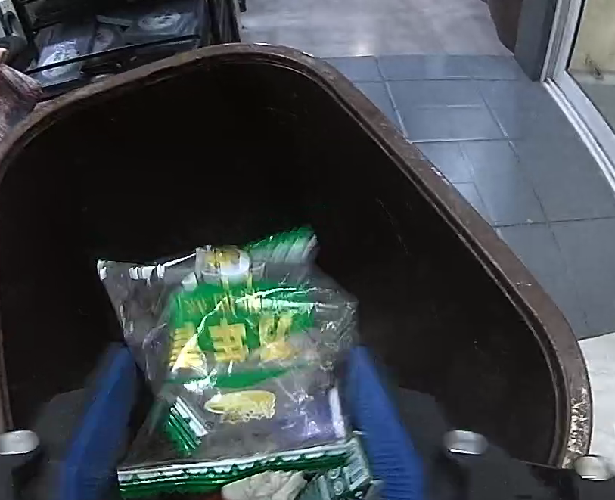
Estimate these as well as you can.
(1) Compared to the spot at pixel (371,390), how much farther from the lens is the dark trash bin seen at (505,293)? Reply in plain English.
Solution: The dark trash bin seen at (505,293) sits 7.1 centimeters further back.
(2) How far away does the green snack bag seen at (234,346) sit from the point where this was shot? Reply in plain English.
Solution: That's 11.1 centimeters.
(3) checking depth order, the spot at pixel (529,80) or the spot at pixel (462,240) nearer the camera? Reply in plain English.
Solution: The spot at pixel (462,240) is nearer the lens.
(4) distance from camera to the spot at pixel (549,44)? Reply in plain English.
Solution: The camera is 122.9 centimeters from the spot at pixel (549,44).
